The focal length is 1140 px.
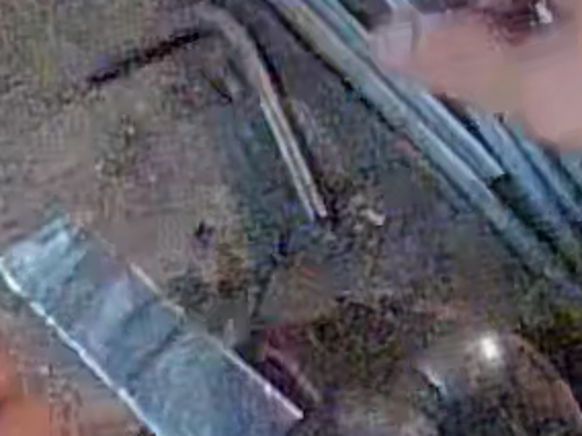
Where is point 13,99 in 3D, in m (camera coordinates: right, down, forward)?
(-0.187, -0.080, 0.758)

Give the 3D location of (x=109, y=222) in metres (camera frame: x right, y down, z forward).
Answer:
(-0.119, 0.003, 0.743)

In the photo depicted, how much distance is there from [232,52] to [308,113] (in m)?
0.07

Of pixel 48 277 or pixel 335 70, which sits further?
pixel 335 70

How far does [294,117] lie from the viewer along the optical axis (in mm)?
735

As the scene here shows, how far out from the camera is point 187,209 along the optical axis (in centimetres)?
74.2

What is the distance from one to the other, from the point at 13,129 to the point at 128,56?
92mm

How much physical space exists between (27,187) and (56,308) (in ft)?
1.19

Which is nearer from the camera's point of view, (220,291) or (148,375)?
(148,375)

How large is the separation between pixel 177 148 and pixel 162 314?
36.0 cm

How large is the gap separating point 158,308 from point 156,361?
1.9 centimetres

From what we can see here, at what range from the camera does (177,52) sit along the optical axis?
75.8 centimetres

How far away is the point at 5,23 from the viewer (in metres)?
0.76

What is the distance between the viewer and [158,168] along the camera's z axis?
74.8cm

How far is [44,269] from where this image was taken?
1.331 feet

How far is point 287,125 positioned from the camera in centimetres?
73.4

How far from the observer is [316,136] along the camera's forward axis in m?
0.74

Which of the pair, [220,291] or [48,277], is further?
[220,291]

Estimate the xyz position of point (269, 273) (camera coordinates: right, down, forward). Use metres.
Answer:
(-0.014, 0.035, 0.731)

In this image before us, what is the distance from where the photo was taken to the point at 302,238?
0.73 metres

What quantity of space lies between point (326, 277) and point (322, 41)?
153 millimetres
